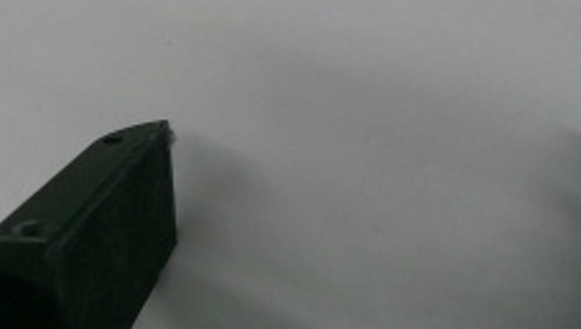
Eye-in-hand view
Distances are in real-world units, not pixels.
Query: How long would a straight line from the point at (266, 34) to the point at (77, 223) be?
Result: ~2.8 in.
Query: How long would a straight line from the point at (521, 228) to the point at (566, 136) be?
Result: ~0.9 in.
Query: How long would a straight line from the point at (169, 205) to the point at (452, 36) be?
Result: ~2.8 in.
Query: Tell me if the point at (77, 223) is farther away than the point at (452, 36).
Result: Nope.
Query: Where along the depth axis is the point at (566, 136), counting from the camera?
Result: ~4.3 in.
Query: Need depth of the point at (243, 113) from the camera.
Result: ~4.5 in.
